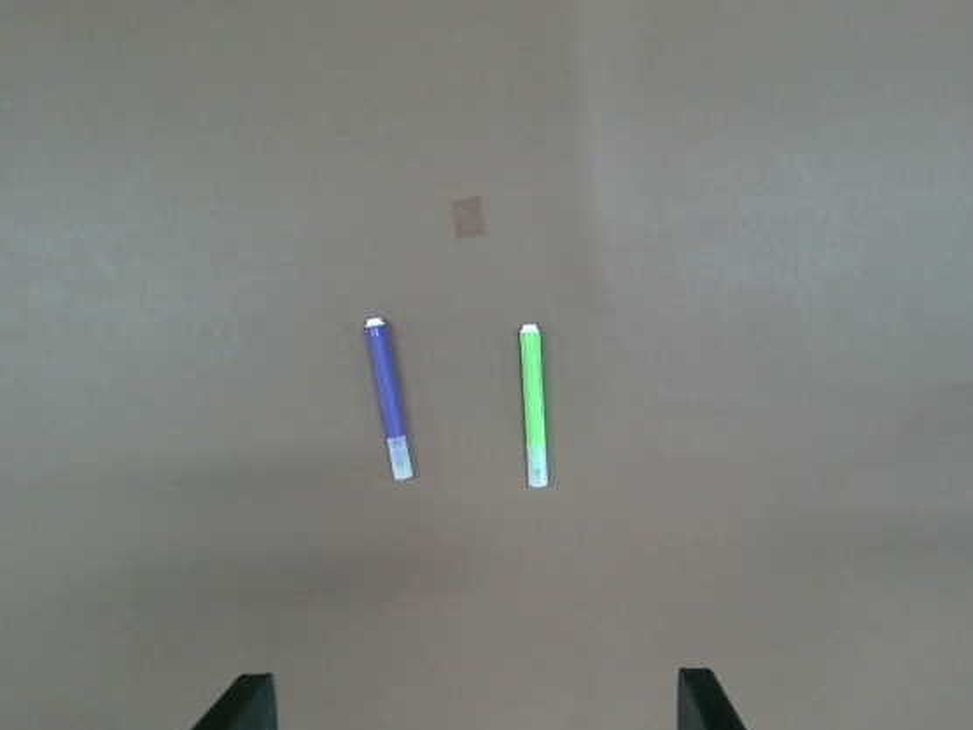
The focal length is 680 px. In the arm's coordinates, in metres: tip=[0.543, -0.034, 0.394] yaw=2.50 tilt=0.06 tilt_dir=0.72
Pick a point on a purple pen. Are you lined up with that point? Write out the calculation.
Purple pen: at (375, 328)
Where the gripper would land: (517, 432)
Offset right in the picture ~ -0.112 m
Offset up in the picture ~ 0.088 m
Picture right, in the arm's axes = (cos(yaw), sin(yaw)) = (cos(2.50), sin(2.50)) = (-0.801, 0.598)
Picture up, in the arm's axes = (-sin(yaw), cos(yaw)) = (-0.598, -0.801)
Move = offset right * picture right + offset up * picture up = -0.112 * (-0.801, 0.598) + 0.088 * (-0.598, -0.801) = (0.037, -0.137) m
New position = tip + move = (0.543, -0.034) + (0.037, -0.137) = (0.580, -0.171) m
Length of the move = sqrt(0.037**2 + (-0.137)**2) = 0.142 m
Lined up (within 0.02 m)? 0.142 >= 0.02, so no
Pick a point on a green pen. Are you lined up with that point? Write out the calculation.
Green pen: at (527, 336)
Where the gripper would land: (517, 432)
Offset right in the picture ~ 0.010 m
Offset up in the picture ~ 0.079 m
Picture right, in the arm's axes = (cos(yaw), sin(yaw)) = (cos(2.50), sin(2.50)) = (-0.801, 0.598)
Picture up, in the arm's axes = (-sin(yaw), cos(yaw)) = (-0.598, -0.801)
Move = offset right * picture right + offset up * picture up = 0.010 * (-0.801, 0.598) + 0.079 * (-0.598, -0.801) = (-0.055, -0.057) m
New position = tip + move = (0.543, -0.034) + (-0.055, -0.057) = (0.488, -0.091) m
Length of the move = sqrt((-0.055)**2 + (-0.057)**2) = 0.079 m
Lined up (within 0.02 m)? 0.079 >= 0.02, so no
